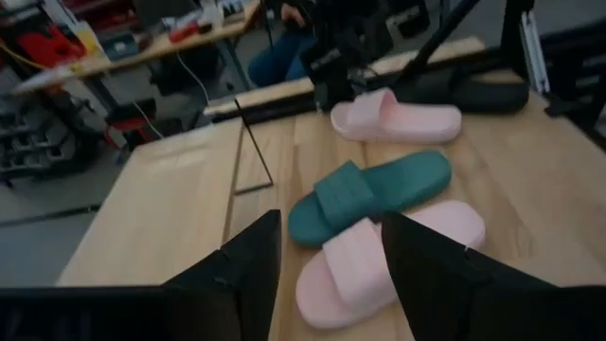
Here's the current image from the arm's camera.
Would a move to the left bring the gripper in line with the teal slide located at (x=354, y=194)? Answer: No.
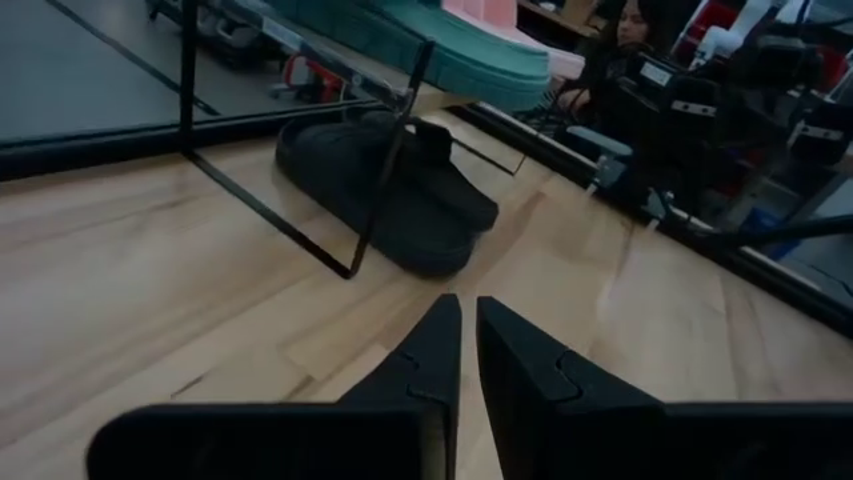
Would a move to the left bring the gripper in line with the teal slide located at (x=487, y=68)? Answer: No.
